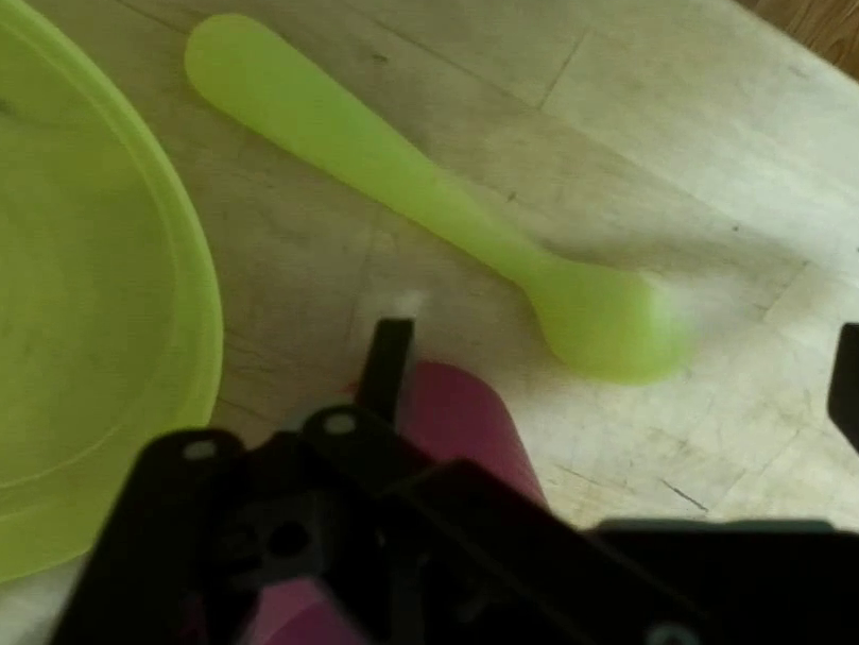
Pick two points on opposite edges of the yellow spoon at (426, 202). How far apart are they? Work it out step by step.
Actual size ~ 15.7 cm
Edges: (188, 44), (676, 368)
Apparent size = sqrt((676 - 188)**2 + (368 - 44)**2) = 586 px
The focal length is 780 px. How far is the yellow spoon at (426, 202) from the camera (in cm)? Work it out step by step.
Distance = focal length * actual size / apparent size = 780 * 15.7 / 586 = 20.9 cm
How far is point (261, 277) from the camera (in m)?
0.206
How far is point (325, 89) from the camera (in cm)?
17.9
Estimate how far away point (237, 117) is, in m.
0.181
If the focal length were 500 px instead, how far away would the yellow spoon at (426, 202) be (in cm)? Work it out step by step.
Distance = focal length * actual size / apparent size = 500 * 15.7 / 586 = 13.4 cm
